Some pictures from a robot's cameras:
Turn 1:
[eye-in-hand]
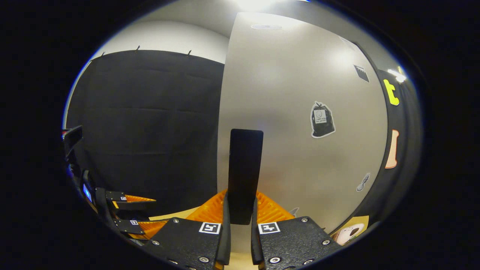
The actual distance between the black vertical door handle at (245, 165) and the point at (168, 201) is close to 1.045 metres.
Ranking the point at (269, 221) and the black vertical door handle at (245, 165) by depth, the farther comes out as the black vertical door handle at (245, 165).
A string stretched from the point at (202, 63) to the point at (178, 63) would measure 0.225 metres.
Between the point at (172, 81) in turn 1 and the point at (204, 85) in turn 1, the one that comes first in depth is the point at (172, 81) in turn 1.
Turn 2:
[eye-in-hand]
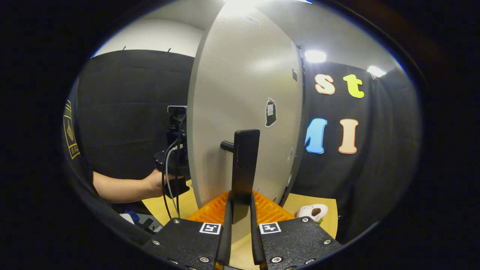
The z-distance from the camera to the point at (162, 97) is 0.738 metres.
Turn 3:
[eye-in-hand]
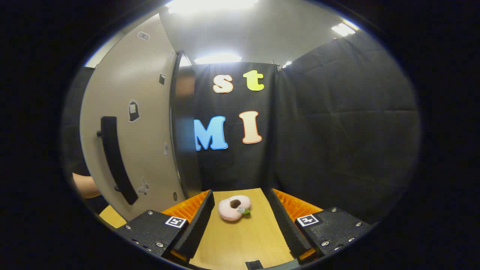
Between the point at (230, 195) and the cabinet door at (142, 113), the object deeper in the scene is the point at (230, 195).
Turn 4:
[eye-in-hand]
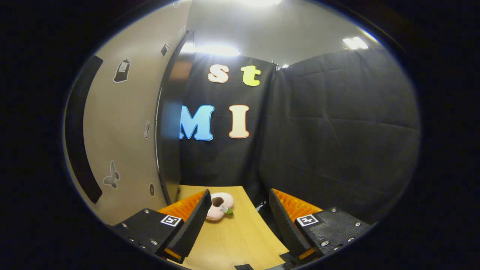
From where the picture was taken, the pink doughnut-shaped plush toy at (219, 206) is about 0.454 metres away.
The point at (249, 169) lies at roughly 1.002 metres from the camera.
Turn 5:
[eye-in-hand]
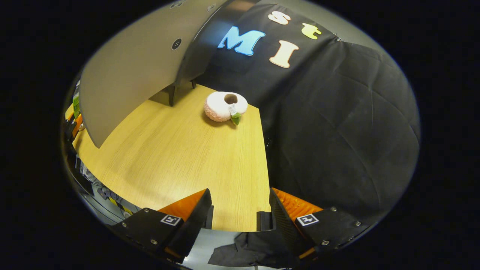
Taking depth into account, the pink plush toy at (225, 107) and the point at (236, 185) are 0.319 metres apart.
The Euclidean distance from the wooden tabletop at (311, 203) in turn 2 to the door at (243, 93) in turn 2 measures 0.880 metres.
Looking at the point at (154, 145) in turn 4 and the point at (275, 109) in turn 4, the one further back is the point at (275, 109) in turn 4.
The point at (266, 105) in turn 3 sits 1.075 metres from the camera.
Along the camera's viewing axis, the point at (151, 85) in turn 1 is 0.599 metres out.
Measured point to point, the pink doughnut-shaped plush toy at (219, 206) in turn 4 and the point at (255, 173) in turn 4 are 0.592 metres apart.
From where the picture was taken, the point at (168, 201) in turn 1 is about 0.741 metres away.
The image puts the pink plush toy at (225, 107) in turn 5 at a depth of 0.446 metres.
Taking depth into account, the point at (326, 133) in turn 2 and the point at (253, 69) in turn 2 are 0.915 metres apart.
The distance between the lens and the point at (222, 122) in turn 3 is 1.018 metres.
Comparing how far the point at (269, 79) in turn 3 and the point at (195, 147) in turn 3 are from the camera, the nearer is the point at (195, 147) in turn 3.
